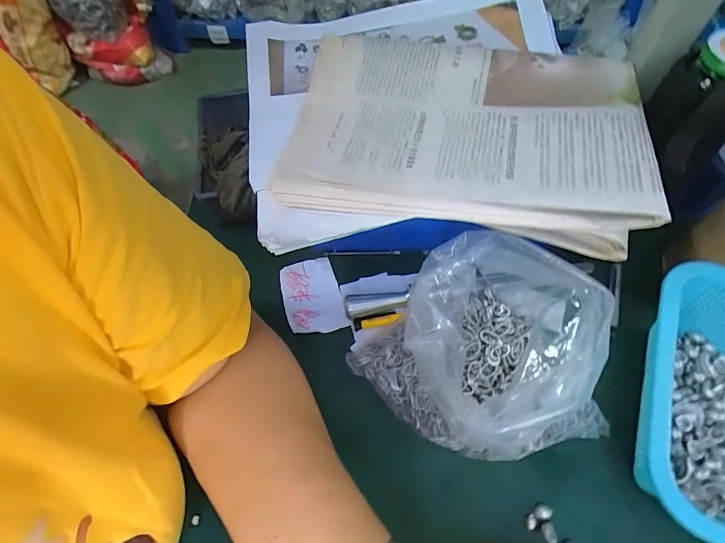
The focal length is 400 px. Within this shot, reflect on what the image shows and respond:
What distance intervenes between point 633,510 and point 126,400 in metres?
0.352

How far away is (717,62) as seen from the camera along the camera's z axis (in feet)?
0.891

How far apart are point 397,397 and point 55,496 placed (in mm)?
226

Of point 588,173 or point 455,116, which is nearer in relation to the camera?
point 588,173

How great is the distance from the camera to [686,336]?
13.30 inches

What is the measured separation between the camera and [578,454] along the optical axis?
0.307 m

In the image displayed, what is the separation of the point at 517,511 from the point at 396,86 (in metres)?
0.352

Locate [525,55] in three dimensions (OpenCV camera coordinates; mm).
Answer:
(146, -193, 353)

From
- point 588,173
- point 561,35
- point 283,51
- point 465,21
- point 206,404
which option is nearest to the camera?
point 206,404

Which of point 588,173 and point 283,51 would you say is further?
point 283,51

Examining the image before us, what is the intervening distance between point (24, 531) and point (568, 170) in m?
0.348

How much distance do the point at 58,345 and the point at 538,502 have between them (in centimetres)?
31.4

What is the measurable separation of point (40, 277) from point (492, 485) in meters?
0.303

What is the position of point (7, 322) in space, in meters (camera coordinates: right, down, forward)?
(-0.119, 0.017, 0.133)

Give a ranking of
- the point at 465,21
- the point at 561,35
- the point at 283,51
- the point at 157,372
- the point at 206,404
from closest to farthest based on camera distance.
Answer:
the point at 157,372 < the point at 206,404 < the point at 465,21 < the point at 283,51 < the point at 561,35

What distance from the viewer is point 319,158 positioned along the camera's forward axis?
1.045 ft

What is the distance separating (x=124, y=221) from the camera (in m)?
0.173

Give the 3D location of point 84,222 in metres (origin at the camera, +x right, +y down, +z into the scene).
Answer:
(-0.109, -0.019, 0.154)

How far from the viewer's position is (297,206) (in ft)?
1.019

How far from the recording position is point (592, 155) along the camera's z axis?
28.6 centimetres

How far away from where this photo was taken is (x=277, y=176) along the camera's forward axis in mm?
317

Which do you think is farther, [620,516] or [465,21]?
[465,21]

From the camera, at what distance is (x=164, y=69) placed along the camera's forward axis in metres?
2.353
